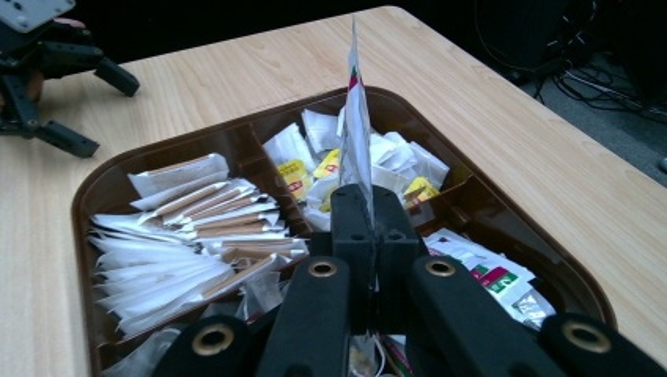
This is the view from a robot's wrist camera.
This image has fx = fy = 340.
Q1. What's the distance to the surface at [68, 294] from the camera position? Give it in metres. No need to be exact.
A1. 0.24

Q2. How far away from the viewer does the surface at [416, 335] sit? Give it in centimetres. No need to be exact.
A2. 7

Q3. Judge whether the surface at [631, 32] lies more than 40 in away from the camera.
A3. Yes

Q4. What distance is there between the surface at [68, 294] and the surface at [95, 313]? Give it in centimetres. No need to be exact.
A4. 9

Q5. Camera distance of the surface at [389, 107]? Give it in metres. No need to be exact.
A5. 0.30

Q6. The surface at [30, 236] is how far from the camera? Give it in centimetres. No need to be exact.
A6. 26

